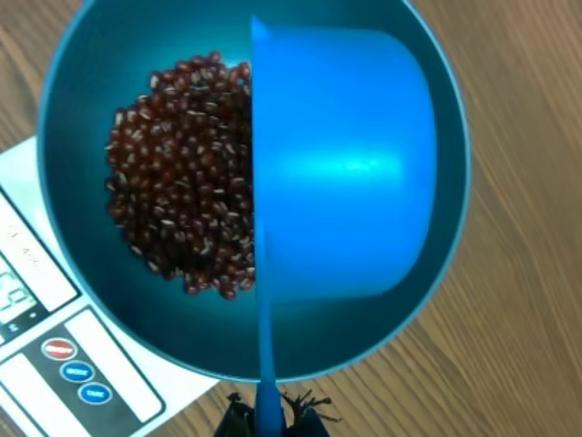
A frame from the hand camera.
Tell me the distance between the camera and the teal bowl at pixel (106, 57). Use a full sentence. Measured from the camera, the teal bowl at pixel (106, 57) is 7 in away.
